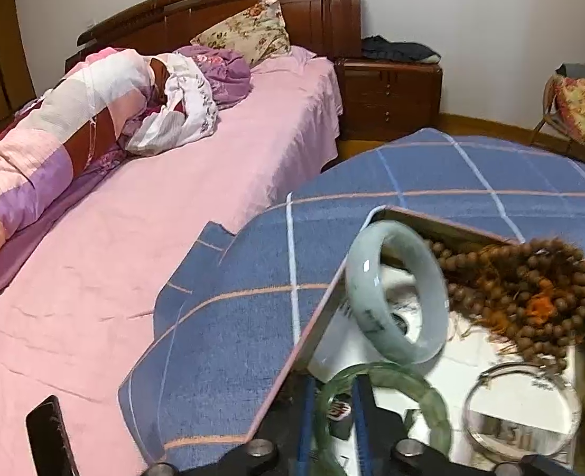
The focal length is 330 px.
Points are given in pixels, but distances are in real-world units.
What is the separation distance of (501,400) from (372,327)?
0.277ft

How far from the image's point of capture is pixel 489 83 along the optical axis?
1611 millimetres

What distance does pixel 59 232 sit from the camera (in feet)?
1.945

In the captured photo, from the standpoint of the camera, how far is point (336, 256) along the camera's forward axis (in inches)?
8.23

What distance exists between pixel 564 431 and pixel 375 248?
141 mm

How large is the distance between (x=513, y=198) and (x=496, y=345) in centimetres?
16.7

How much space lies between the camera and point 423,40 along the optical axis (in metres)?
1.567

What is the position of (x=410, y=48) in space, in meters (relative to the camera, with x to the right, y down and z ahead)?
(0.588, -1.065, 1.481)

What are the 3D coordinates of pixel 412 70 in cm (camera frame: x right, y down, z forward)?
(54.5, -85.0, 137.7)

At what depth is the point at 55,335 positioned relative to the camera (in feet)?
1.246

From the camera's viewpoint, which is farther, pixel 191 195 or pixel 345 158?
pixel 345 158

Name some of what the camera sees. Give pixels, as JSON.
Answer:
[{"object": "dark green jade bangle", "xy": [436, 413]}]

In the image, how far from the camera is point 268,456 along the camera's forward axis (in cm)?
6.7

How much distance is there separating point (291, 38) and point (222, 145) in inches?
43.67

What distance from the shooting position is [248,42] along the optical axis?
1.356m

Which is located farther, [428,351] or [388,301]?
[388,301]

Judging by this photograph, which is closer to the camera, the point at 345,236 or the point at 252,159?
the point at 345,236

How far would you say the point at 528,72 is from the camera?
146.5cm
